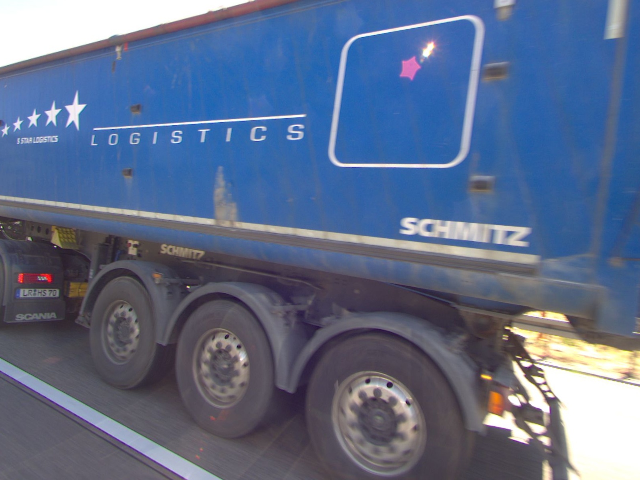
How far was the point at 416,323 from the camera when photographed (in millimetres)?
2774

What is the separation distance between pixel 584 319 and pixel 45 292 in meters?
4.95

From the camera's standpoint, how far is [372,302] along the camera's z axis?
9.65 feet

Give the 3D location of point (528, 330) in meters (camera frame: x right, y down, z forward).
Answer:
(1.28, 0.53, 2.46)

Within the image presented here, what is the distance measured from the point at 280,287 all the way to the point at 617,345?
2.33m

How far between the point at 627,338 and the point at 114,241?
16.0ft

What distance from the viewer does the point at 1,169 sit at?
661 cm

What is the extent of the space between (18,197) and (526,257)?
5.49 m

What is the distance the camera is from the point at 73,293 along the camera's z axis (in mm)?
4339

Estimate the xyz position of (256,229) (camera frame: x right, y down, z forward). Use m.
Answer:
(-0.47, -0.07, 2.92)

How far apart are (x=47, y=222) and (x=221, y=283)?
271 cm

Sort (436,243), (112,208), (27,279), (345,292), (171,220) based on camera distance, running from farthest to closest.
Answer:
(27,279) > (112,208) > (171,220) > (345,292) > (436,243)

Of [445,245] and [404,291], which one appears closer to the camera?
[445,245]

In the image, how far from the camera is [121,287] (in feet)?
16.3

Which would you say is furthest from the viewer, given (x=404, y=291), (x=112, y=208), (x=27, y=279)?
(x=27, y=279)

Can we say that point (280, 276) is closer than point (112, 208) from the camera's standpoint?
Yes

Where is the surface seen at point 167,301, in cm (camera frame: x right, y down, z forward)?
(-144, 55, 364)

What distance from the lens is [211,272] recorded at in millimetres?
3880

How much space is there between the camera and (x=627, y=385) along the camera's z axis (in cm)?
691

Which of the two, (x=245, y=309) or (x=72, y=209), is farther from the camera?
(x=72, y=209)

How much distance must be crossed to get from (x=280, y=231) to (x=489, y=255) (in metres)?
1.37

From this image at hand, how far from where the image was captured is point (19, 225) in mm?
5279

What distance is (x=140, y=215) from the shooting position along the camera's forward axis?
141 inches
